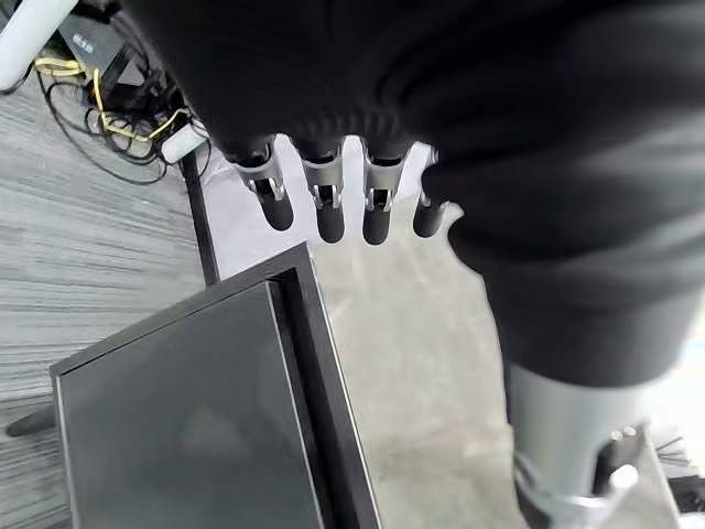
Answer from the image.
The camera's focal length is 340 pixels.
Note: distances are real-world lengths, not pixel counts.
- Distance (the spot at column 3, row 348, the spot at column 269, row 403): 54.7 centimeters
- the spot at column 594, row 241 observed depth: 5.0 centimeters
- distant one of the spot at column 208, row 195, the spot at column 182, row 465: The spot at column 208, row 195
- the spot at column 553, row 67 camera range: 4.1 centimeters
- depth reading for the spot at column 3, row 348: 54.3 centimeters
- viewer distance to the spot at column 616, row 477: 7.2 centimeters
